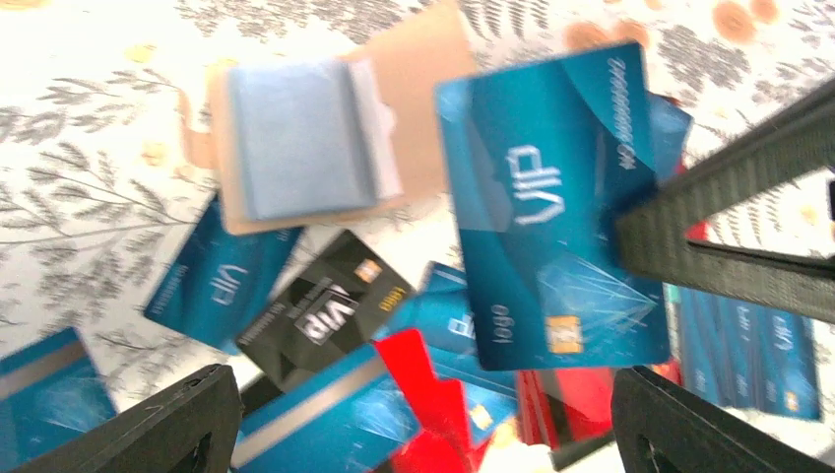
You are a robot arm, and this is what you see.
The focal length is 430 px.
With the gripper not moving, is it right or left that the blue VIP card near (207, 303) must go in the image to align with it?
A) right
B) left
A)
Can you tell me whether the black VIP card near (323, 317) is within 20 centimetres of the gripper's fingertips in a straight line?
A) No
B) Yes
B)
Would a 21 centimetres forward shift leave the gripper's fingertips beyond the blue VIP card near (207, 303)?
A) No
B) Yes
B)
